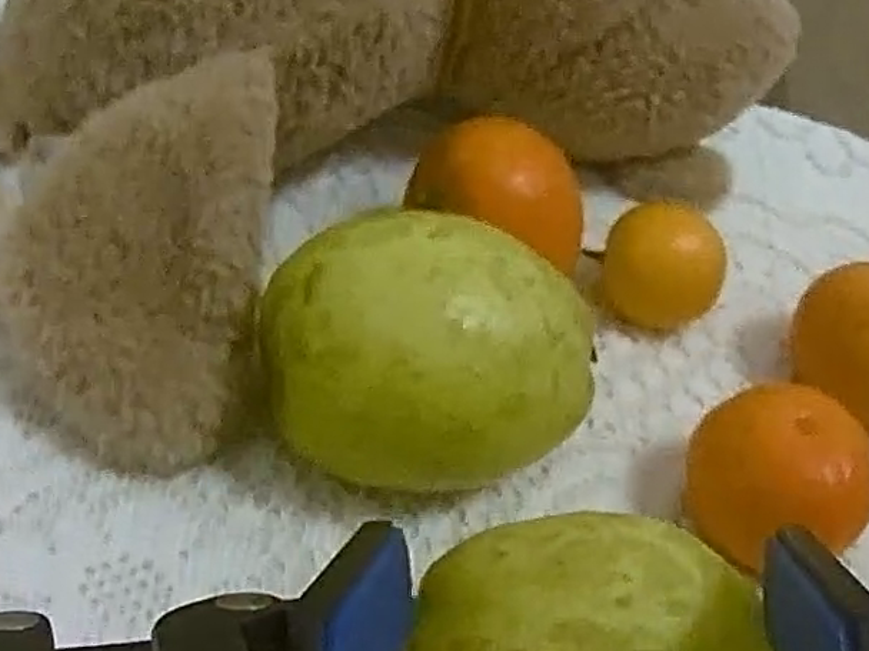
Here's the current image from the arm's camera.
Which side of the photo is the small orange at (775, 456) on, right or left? right
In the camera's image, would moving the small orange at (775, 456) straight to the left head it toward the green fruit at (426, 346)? yes
